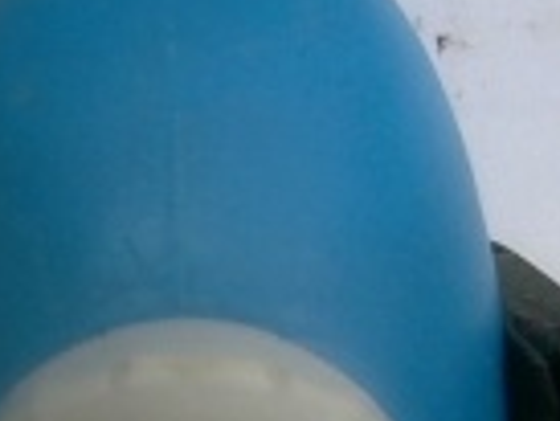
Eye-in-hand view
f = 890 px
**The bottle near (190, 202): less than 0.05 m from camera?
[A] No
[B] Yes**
A

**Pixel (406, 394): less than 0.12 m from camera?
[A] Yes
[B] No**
A

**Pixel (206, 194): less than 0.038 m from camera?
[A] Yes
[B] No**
B

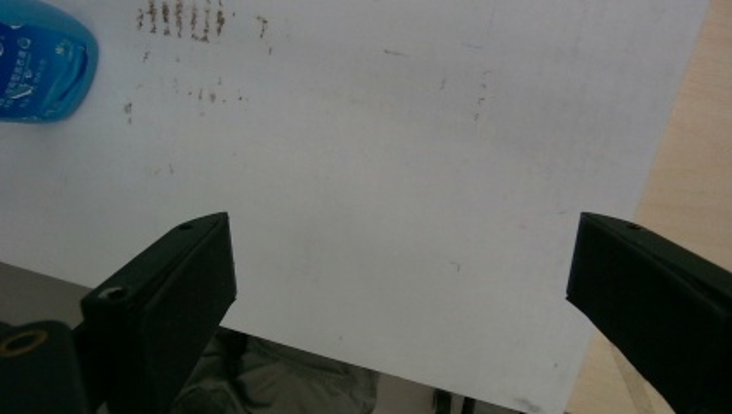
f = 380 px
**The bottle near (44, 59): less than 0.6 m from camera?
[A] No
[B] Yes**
B

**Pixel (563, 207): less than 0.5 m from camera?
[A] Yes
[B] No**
A

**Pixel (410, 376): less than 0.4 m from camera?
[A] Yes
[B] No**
A

